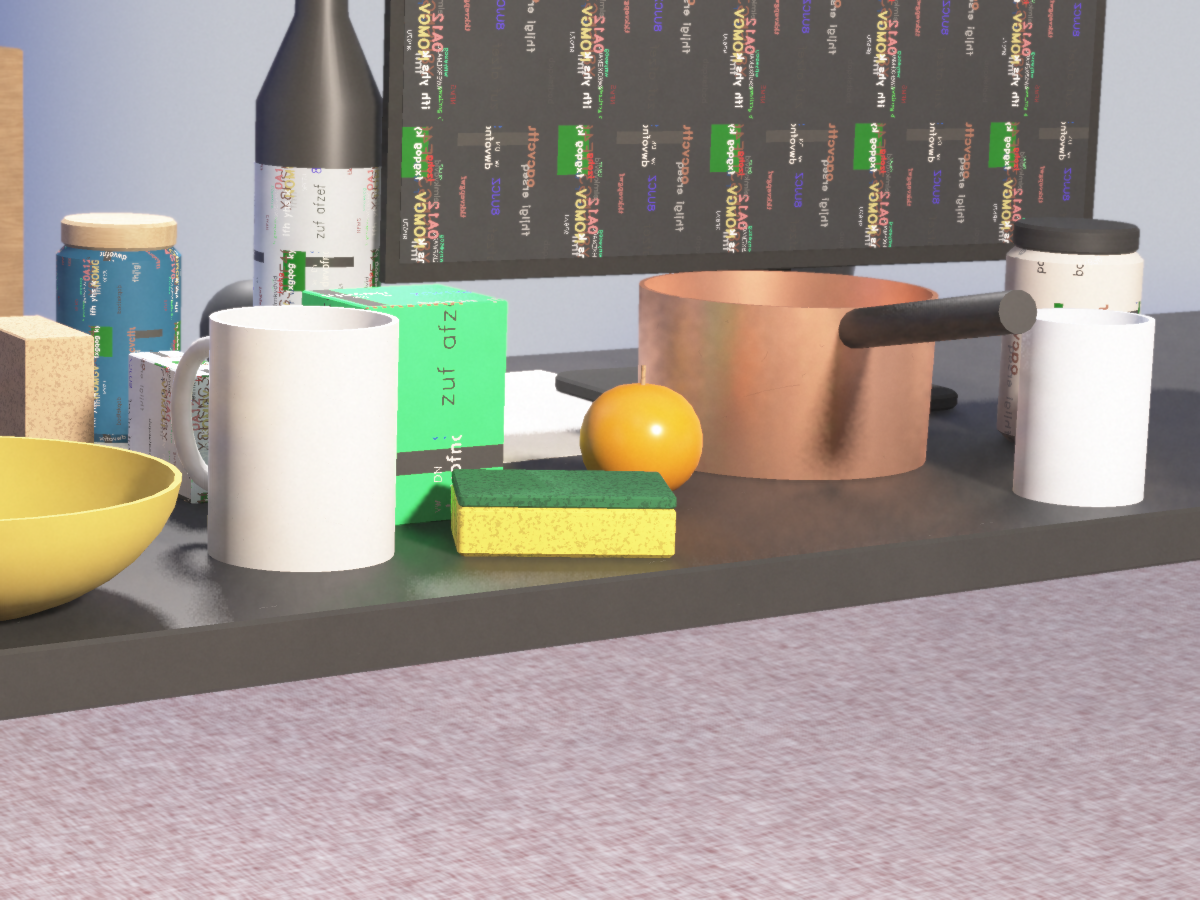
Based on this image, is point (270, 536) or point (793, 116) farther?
point (793, 116)

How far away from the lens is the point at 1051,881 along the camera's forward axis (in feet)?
12.69

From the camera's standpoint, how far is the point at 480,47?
1.72 meters

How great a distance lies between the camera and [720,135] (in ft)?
5.97

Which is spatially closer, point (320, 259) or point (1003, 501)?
point (1003, 501)

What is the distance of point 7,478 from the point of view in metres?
1.34

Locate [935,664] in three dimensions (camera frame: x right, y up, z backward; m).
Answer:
(0.573, -0.366, -4.998)

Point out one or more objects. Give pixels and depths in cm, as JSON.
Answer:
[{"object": "pot", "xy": [808, 365], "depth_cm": 158.4}, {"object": "mug", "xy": [1084, 407], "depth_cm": 154.2}]

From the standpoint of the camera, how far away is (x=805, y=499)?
5.071ft

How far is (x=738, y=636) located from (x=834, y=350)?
3.59 m

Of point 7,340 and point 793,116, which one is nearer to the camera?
point 7,340

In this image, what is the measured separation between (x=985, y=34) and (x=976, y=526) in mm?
529

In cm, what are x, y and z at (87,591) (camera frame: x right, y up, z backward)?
(-21.5, -5.9, -123.0)

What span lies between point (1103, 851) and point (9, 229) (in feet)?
7.01

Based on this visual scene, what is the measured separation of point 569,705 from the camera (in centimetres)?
465.8

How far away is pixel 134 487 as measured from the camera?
1307mm

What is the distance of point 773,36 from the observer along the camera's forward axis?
5.998ft

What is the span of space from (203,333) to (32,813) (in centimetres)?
230.7
